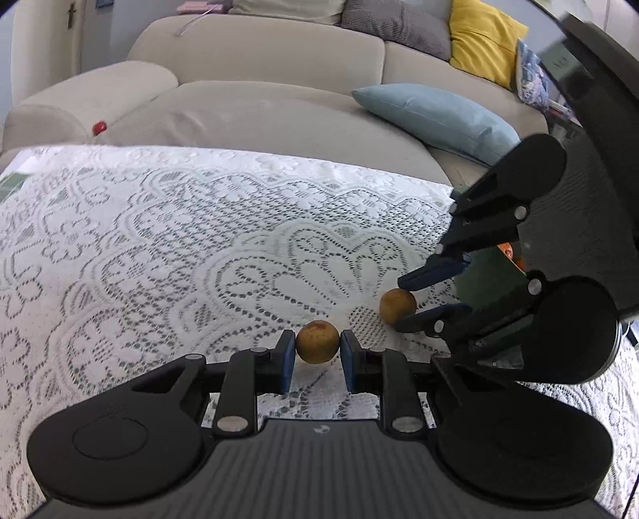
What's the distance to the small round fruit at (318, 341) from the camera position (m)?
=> ~0.145 m.
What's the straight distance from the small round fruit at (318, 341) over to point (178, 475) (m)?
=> ~0.107 m.
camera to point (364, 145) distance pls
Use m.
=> ~0.499 m.
